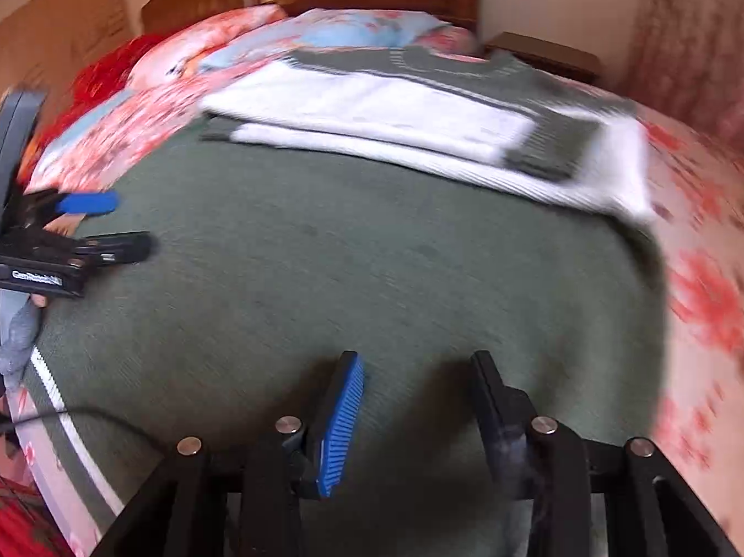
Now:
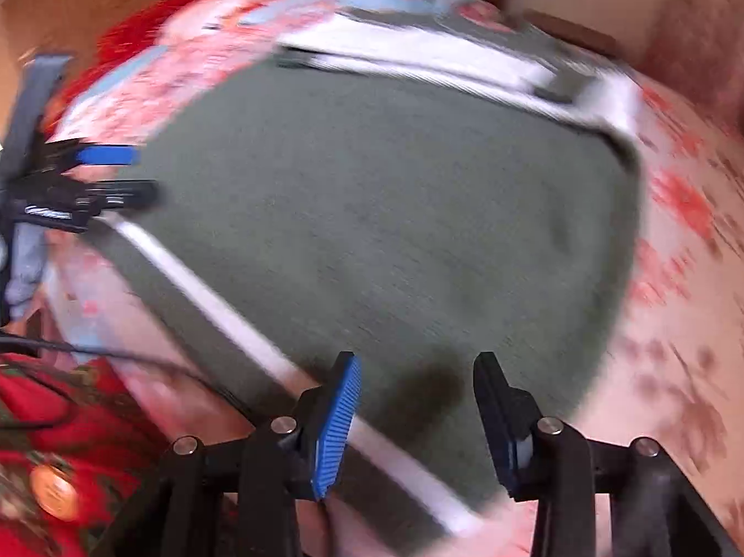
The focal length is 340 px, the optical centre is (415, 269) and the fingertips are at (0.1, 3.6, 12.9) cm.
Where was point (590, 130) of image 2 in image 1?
[592, 213]
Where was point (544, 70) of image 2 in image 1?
[529, 127]
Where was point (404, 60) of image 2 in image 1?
[340, 127]
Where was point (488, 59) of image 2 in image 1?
[453, 118]
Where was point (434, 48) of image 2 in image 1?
[381, 104]
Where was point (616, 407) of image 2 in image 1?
out of view
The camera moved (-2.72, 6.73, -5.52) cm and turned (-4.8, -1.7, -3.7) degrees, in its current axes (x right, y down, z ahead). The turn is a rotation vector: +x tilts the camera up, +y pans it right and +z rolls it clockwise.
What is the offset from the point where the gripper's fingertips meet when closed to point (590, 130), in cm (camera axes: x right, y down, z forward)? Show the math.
In image 1: (592, 213)
Lens distortion: too large to triangulate
Depth by eye ≈ 20.6 cm
Right of the camera ≈ 12.6 cm
Down from the camera ≈ -10.1 cm
Offset = (right, down, depth) − fingertips = (12.6, -10.1, 20.6) − (0.1, 3.6, 12.9) = (12.5, -13.7, 7.7) cm
Is that point where the fingertips would close? no
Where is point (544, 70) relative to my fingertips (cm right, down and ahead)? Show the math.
In image 1: (529, 127)
Lens distortion: too large to triangulate
Depth by eye ≈ 24.6 cm
Right of the camera ≈ 11.3 cm
Down from the camera ≈ -17.6 cm
Offset = (right, down, depth) − fingertips = (11.3, -17.6, 24.6) − (0.1, 3.6, 12.9) = (11.2, -21.2, 11.7) cm
Is that point where the fingertips would close? no
